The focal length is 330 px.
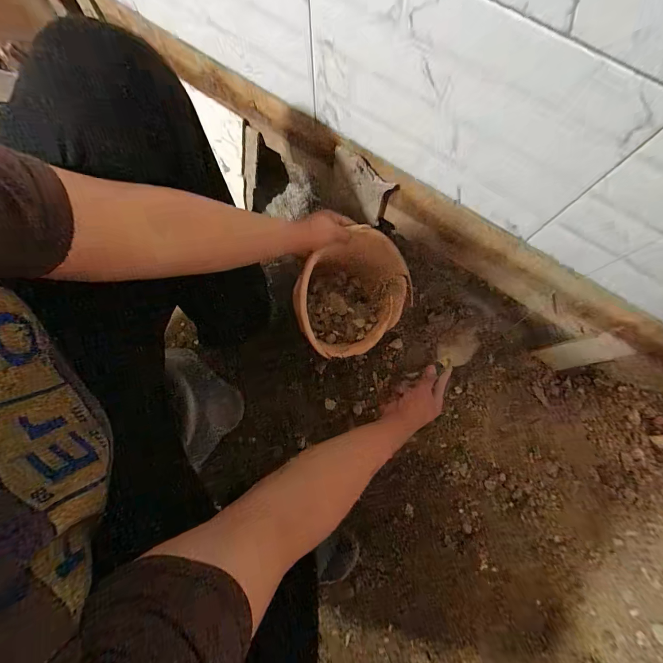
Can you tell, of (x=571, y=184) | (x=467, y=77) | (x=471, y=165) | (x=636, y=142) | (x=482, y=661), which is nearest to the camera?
(x=636, y=142)

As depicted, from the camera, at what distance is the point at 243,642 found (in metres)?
0.243

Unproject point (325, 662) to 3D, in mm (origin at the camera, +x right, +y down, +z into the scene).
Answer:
(-12, 646, 651)

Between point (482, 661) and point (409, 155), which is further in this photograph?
point (482, 661)

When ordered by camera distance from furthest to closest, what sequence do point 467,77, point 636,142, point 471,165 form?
point 471,165, point 467,77, point 636,142

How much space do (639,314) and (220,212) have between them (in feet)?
2.077

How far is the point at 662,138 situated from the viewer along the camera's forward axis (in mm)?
308

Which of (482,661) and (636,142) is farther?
(482,661)

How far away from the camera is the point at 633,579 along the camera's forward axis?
2.255 ft

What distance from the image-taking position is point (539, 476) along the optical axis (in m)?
0.712

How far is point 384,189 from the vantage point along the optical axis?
0.597m

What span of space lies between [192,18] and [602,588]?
1.311m

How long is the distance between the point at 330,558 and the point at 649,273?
73.5cm

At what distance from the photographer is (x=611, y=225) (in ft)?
1.353

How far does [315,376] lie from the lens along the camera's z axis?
76.9 centimetres

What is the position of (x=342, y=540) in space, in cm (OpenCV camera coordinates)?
(2.3, 44.4, 70.7)

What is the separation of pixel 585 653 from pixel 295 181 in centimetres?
120.0

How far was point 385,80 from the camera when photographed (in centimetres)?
42.7

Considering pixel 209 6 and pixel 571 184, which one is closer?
pixel 571 184

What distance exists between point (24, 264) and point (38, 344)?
0.072 m

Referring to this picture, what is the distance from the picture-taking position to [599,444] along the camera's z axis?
730 millimetres

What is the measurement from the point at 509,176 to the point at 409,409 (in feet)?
1.284

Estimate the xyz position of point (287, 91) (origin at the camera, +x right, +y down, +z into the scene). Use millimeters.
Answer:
(-72, -395, 544)
